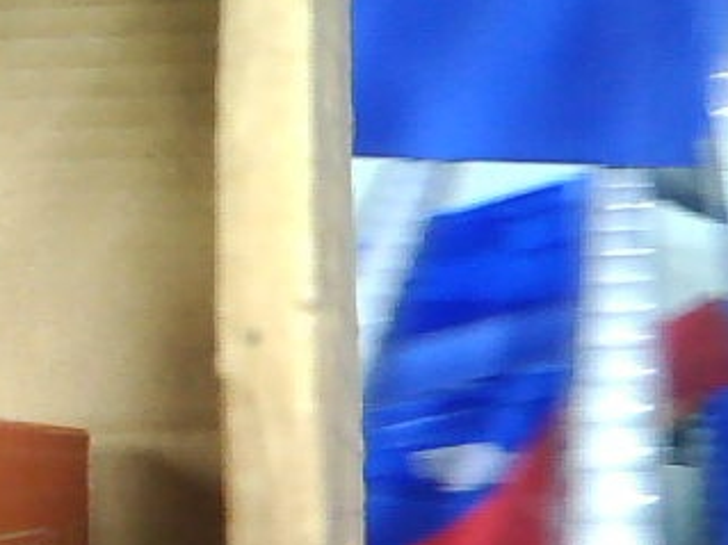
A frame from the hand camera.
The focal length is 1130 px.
[request] The spot at (510, 126) is how far from the camera?
[A] 77.2 cm
[B] 37.3 cm
[reply] [A]
[request] Depth reading at the spot at (249, 407)?
[A] 7.9 cm
[B] 11.2 cm
[C] 22.5 cm
[D] 15.9 cm
[reply] [A]
[request] Tell me the distance from the viewpoint to the spot at (601, 258).
[A] 69.8 cm
[B] 123.1 cm
[reply] [A]
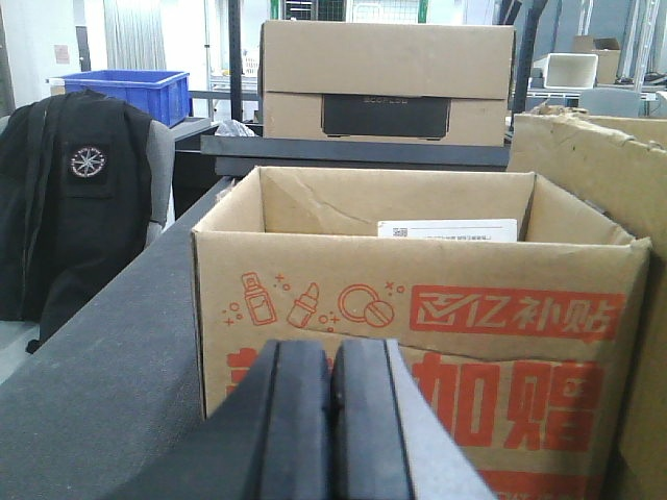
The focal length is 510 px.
[request] The chair at (83, 198) is how far from the camera?
[A] 119.4 cm
[B] 178.8 cm
[reply] [A]
[request] Depth reading at the spot at (302, 375)?
[A] 14.4 cm
[B] 39.1 cm
[C] 8.7 cm
[D] 23.7 cm
[reply] [C]
[request] Tell me the distance from the viewpoint to the closed brown box at (387, 83).
[A] 8.6 cm
[B] 89.8 cm
[C] 18.8 cm
[D] 41.1 cm
[reply] [B]
